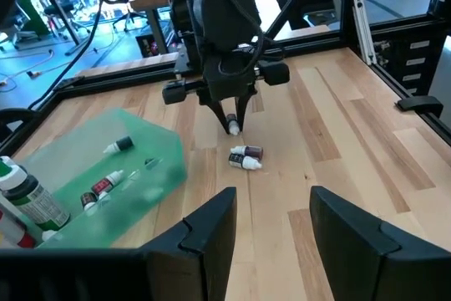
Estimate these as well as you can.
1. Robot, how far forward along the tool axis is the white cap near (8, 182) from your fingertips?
0.172 metres
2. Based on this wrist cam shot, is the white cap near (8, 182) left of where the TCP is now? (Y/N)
Y
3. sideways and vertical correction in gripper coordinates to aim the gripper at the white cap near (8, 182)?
0.280 metres to the left / 0.077 metres down
